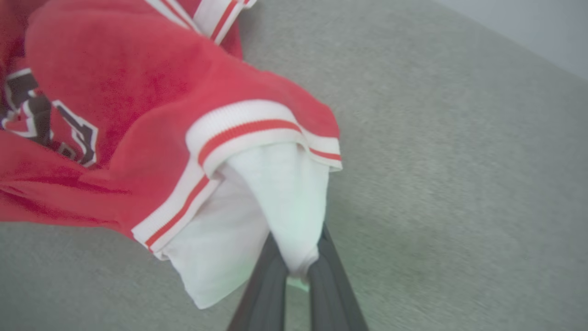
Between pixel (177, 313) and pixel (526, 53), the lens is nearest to pixel (177, 313).
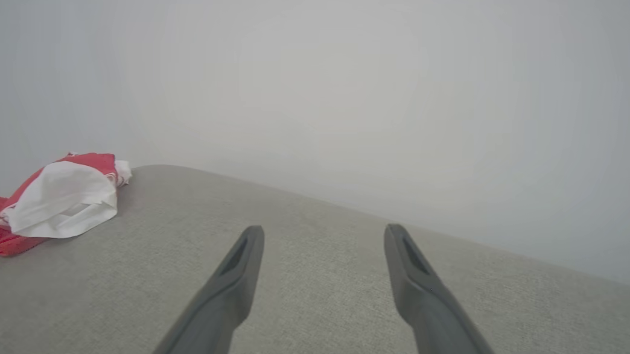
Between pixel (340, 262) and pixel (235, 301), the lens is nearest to pixel (235, 301).
